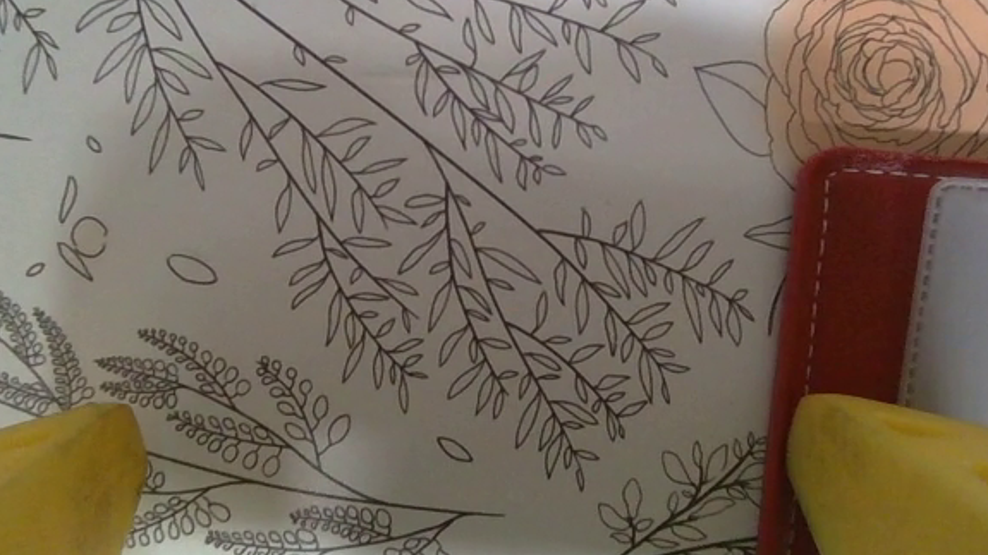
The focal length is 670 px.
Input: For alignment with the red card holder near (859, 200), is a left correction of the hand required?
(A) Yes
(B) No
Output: (B) No
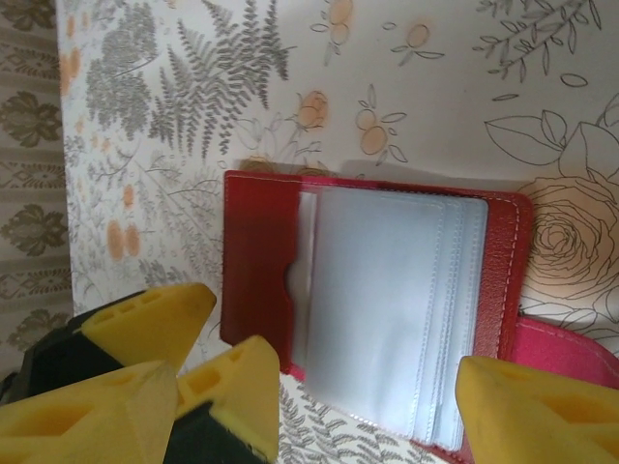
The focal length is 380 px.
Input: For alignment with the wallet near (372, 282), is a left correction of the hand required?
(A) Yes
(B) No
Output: (B) No
